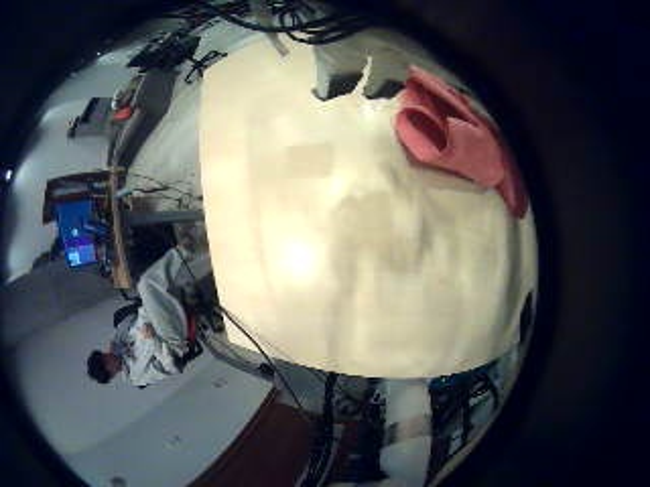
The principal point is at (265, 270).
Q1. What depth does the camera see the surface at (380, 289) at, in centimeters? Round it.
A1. 17 cm from the camera.

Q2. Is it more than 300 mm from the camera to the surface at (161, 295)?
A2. Yep

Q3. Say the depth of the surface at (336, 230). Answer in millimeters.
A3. Roughly 182 mm from the viewpoint.

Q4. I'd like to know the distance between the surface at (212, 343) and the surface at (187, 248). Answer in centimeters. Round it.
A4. I get 139 cm.

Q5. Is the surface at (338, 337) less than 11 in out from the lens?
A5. Yep

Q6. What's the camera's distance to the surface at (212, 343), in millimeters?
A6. Close to 1802 mm.

